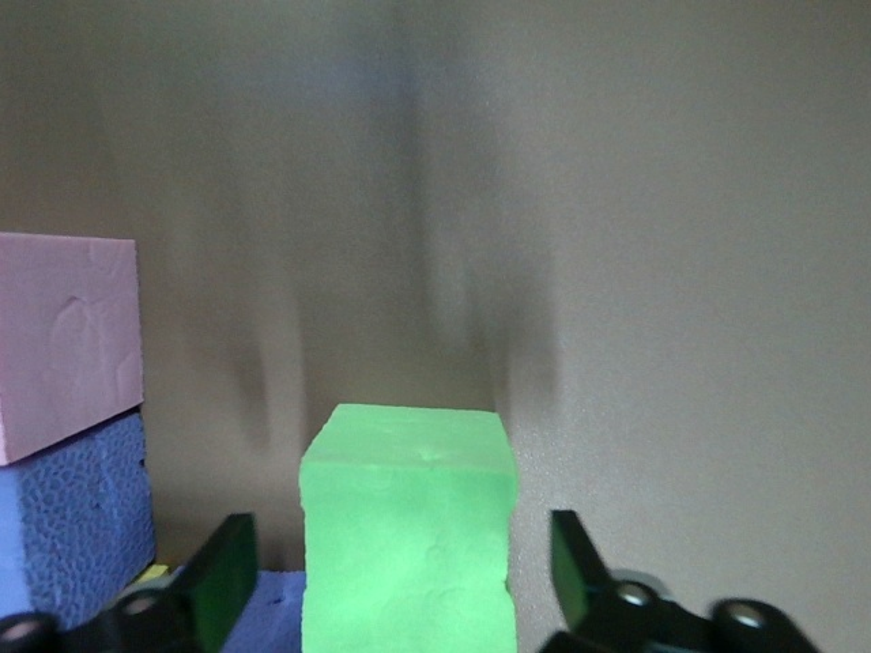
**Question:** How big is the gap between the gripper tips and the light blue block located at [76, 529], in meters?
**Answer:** The fingertips are 0.101 m from the light blue block located at [76, 529].

